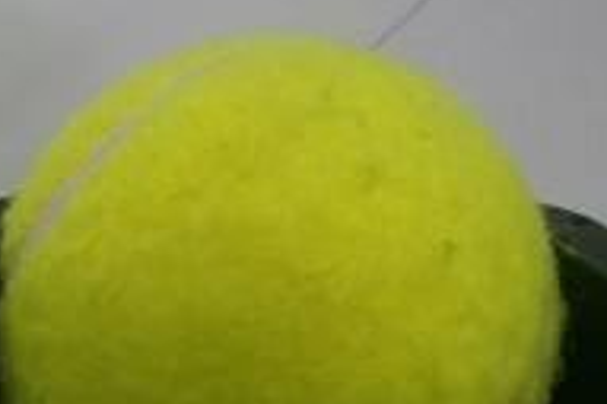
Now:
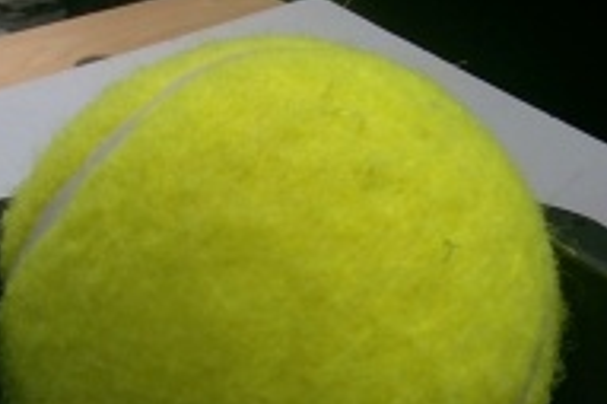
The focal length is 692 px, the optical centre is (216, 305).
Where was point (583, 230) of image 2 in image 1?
on the gripper
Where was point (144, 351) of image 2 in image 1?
moved
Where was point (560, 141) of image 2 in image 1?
out of view
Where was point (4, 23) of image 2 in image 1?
out of view
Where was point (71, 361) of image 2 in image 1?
moved
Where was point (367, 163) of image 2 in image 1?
moved
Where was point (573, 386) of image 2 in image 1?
on the gripper
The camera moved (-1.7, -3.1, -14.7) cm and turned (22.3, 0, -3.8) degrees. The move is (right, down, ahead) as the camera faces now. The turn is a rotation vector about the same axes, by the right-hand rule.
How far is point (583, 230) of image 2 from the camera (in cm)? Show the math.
In image 1: it moves with the camera, so can't triangulate
Depth: about 9.7 cm
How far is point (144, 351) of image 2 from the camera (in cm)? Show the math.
In image 1: it moved, so can't triangulate
Depth: about 7.4 cm
